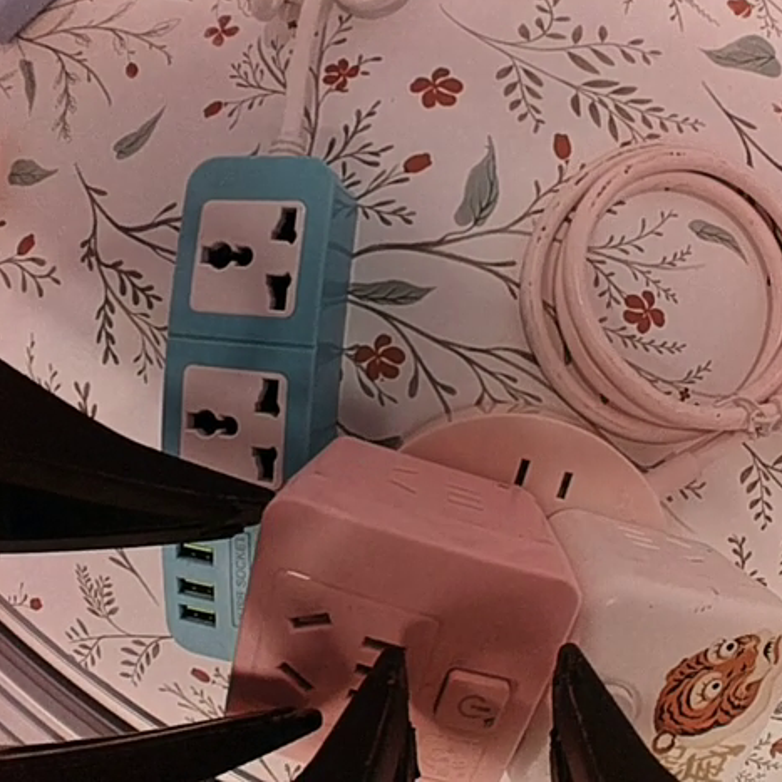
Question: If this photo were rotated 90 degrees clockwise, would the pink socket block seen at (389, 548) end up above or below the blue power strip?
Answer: below

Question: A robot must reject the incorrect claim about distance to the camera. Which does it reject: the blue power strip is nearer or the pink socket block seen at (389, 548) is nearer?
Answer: the blue power strip is nearer

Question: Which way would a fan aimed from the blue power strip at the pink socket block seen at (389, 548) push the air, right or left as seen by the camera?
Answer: right

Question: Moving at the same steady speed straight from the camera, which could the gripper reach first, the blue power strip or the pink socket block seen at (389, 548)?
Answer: the pink socket block

